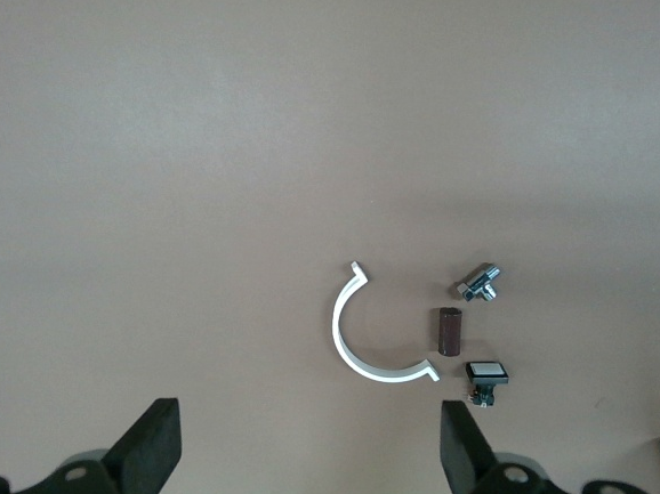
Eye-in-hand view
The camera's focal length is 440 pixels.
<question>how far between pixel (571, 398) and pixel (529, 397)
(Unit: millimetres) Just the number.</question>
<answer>61</answer>
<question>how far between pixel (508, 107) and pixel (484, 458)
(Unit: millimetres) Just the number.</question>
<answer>523</answer>
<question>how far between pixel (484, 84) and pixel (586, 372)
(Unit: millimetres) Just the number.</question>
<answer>423</answer>
